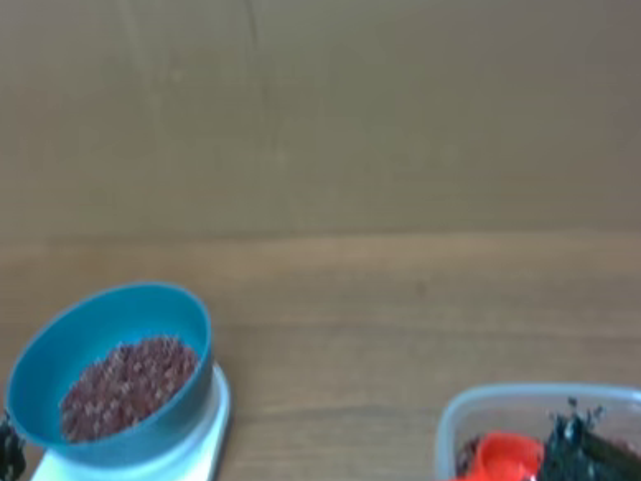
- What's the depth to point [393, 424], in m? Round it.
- Around 0.45 meters.
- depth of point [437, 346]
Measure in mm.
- Its depth is about 512 millimeters.
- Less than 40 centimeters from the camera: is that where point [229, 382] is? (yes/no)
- no
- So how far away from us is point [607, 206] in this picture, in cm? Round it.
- It's about 61 centimeters away.
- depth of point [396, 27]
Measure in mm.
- Estimated at 534 millimeters.
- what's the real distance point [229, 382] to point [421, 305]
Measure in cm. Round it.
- approx 21 centimeters
